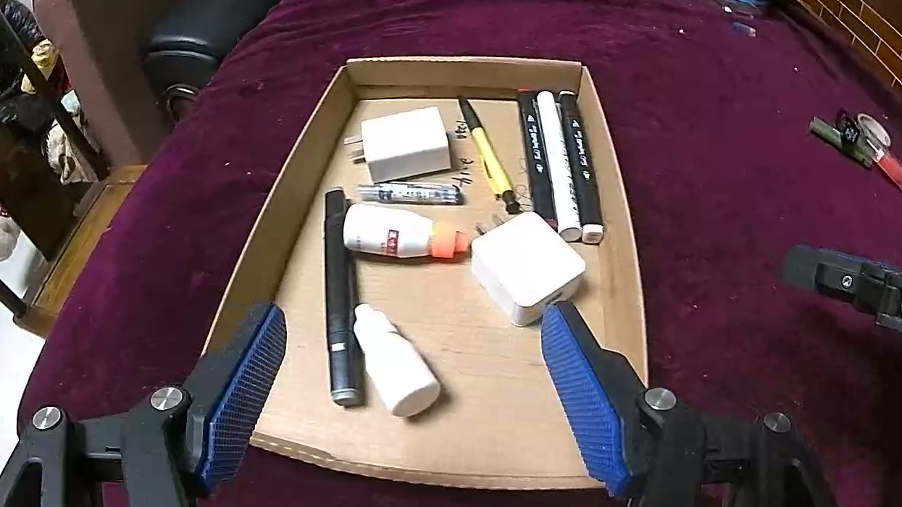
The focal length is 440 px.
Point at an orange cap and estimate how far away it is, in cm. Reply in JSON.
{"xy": [447, 240], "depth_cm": 24.5}
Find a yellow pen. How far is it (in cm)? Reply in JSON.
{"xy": [491, 162], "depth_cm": 29.7}
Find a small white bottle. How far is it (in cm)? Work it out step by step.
Location: (397, 361)
Edge pixels: (366, 375), (412, 343)
Size in pixels = sqrt((412 - 366)^2 + (375 - 343)^2) = 56 px
True size: about 2.6 cm
Distance = focal length * true size / size in pixels = 440 * 2.6 / 56 = 20.4 cm
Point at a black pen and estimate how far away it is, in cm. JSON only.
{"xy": [339, 292], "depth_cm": 23.5}
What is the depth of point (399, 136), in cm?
29.7
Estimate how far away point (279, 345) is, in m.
0.105
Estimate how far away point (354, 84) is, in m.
0.372
